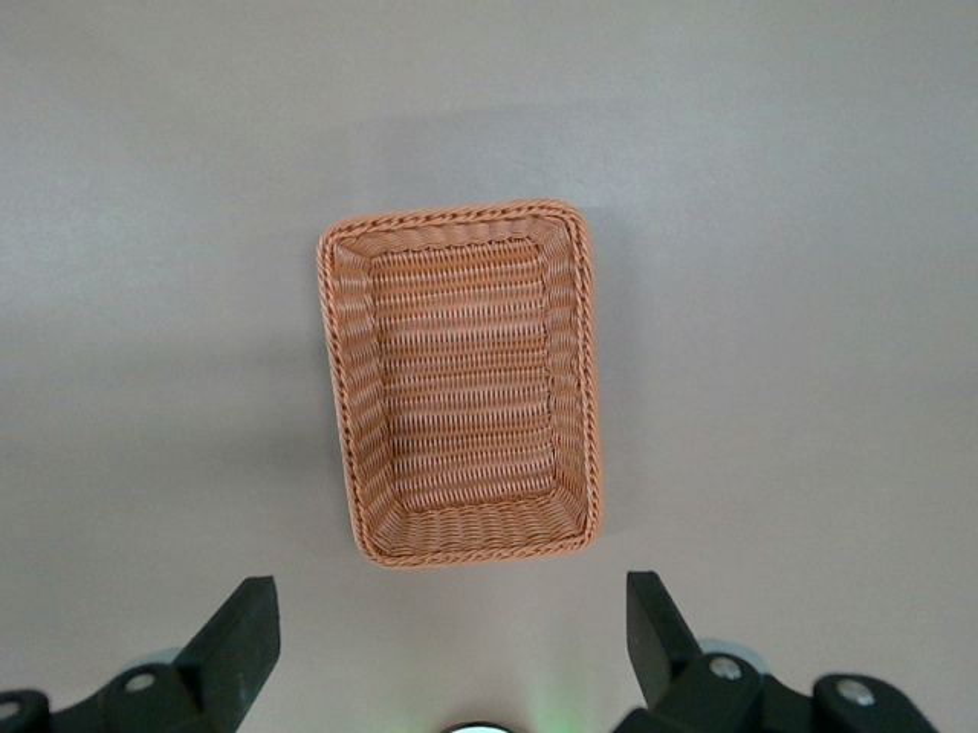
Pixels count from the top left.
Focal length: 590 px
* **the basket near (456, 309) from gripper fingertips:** 444 mm
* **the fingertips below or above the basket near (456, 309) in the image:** below
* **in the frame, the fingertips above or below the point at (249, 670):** above
